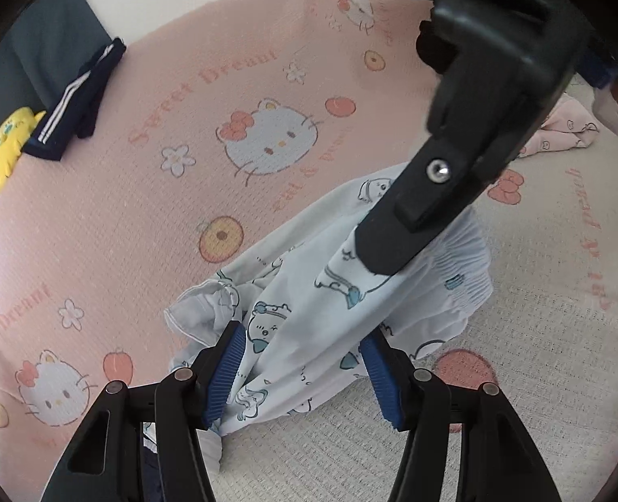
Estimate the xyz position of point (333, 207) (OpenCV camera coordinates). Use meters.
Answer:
(0.020, -0.036, 0.205)

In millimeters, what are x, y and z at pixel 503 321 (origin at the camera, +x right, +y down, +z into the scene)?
(128, 44, 123)

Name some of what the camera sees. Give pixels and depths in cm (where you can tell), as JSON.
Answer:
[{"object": "small pink garment", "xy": [564, 134]}, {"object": "bed cover", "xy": [144, 247], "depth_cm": 29.9}, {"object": "yellow soft toy", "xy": [6, 146]}]

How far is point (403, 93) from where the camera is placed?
0.394 metres

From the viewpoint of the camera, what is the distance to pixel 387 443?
0.114 meters

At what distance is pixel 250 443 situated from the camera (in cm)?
15.0

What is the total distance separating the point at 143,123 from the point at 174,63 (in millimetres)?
138

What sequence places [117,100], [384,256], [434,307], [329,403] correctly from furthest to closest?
[117,100] → [329,403] → [434,307] → [384,256]

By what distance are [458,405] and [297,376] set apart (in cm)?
7.9

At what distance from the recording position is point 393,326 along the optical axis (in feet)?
0.374

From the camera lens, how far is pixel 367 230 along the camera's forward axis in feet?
0.232

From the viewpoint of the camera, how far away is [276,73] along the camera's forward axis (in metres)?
0.399

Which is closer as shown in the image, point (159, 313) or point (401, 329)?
point (401, 329)

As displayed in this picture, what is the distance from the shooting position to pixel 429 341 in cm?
11.7

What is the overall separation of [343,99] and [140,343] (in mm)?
565

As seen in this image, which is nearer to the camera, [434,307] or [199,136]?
[434,307]

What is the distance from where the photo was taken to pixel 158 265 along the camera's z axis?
302mm

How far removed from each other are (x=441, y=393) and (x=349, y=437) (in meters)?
0.100
